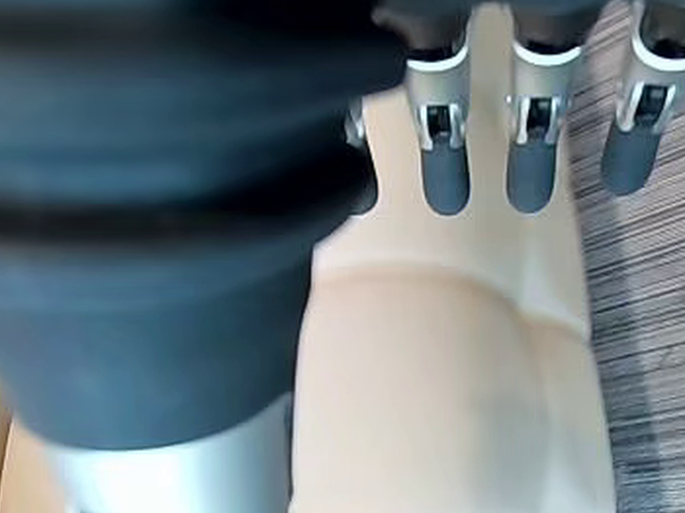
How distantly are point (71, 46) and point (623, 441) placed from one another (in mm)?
712

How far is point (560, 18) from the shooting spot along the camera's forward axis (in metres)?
0.116

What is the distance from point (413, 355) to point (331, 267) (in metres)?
0.085

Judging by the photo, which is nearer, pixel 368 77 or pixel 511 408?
pixel 368 77

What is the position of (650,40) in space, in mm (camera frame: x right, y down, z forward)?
(61, -42, 122)

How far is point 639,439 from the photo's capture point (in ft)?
2.065

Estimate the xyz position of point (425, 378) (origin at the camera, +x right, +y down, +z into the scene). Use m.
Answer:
(0.055, 0.081, 0.397)

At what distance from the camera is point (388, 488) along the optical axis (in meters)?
0.365

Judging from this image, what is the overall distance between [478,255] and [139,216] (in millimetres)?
444

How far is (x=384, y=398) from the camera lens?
389 millimetres

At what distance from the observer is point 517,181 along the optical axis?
187 millimetres

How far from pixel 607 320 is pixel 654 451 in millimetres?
158

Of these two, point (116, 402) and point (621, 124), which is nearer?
point (116, 402)

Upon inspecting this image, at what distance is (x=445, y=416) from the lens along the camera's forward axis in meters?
0.389

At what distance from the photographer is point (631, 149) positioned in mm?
158

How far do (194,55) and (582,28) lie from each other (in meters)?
0.098

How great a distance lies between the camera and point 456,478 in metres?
0.373

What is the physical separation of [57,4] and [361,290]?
1.243 feet

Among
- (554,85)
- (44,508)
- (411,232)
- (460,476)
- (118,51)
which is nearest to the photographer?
(118,51)

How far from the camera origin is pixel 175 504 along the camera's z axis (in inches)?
2.88

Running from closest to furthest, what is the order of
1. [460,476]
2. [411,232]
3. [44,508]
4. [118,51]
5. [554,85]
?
1. [118,51]
2. [554,85]
3. [460,476]
4. [411,232]
5. [44,508]

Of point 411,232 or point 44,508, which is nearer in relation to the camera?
point 411,232

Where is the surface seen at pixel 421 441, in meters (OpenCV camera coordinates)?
(0.050, 0.117, 0.377)
